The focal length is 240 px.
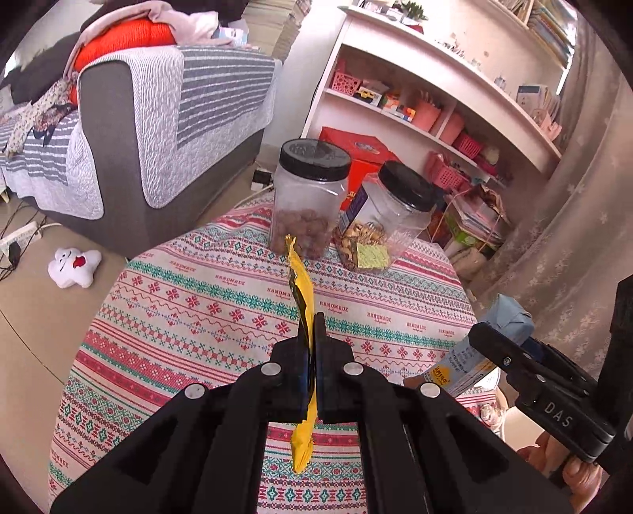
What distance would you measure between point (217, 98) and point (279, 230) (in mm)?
384

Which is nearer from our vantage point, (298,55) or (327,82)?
(327,82)

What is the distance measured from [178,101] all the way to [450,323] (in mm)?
632

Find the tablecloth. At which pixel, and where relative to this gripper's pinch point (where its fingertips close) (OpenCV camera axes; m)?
[190, 301], offset (-0.146, 0.013, 0.134)

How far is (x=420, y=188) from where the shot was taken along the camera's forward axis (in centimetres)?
29.9

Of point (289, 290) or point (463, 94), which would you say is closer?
point (289, 290)

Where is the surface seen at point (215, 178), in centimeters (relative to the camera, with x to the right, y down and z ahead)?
(-29.1, -25.1, 66.2)

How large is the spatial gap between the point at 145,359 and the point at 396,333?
12.81 inches

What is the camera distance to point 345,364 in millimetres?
84

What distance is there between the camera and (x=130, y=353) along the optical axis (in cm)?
19.3

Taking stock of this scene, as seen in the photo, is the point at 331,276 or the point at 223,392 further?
the point at 331,276

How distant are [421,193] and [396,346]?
0.697 feet

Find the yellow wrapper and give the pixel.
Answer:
(303, 293)

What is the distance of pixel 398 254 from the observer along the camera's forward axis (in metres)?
0.380

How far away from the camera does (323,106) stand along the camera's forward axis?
94.1 centimetres

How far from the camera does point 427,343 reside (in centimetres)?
33.2

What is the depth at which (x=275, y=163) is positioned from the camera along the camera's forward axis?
1.054m

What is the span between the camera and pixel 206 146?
50.7cm

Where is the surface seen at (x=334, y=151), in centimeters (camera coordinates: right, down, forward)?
(3.0, -14.6, 29.8)
